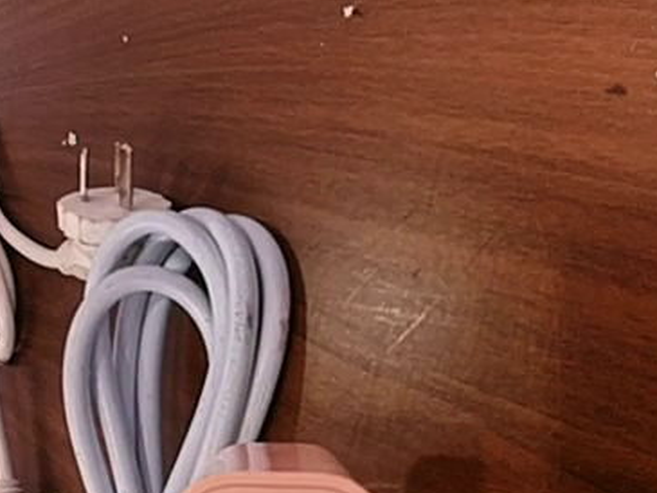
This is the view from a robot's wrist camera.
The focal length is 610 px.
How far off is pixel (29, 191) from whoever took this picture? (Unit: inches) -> 10.0 in.
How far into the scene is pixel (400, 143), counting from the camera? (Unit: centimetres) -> 14.4 cm.
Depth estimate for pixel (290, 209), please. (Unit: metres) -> 0.160 m.
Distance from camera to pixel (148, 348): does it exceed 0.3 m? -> No.
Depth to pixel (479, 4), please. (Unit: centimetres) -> 13.6 cm.
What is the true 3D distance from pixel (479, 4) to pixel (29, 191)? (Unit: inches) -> 8.3 in.
